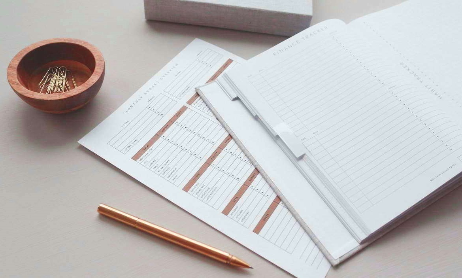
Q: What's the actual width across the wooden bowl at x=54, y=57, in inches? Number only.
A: 3.5
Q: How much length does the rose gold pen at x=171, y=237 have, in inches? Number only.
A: 5.4
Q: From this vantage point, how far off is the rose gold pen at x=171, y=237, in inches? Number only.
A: 19.5
